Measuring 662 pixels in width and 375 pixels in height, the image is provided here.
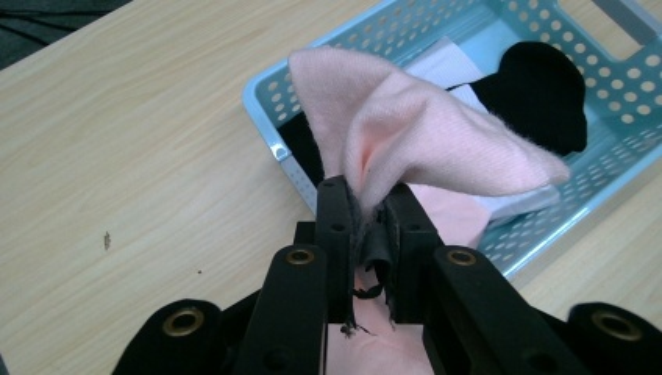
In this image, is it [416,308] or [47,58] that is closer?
[416,308]

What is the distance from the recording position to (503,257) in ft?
0.76

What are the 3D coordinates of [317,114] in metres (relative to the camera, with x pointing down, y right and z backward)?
(-0.030, -0.006, -0.140)

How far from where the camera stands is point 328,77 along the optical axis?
128mm

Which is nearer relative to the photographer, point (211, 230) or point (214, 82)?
point (211, 230)

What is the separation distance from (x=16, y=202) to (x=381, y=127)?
36.5 centimetres

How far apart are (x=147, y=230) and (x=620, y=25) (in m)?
0.43

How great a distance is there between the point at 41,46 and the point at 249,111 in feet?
4.03

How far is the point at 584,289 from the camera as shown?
0.952 ft

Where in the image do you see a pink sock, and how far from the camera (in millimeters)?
[422, 141], 96 millimeters

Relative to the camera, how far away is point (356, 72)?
121 millimetres

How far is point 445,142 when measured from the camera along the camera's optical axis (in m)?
0.10

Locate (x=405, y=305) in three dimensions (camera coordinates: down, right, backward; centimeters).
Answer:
(2.9, 1.8, -8.3)

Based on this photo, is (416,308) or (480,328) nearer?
(480,328)

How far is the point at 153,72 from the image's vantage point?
13.51 inches

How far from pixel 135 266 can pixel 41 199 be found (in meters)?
0.11

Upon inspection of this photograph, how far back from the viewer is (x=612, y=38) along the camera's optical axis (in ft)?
1.16

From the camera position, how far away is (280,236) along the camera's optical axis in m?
0.30
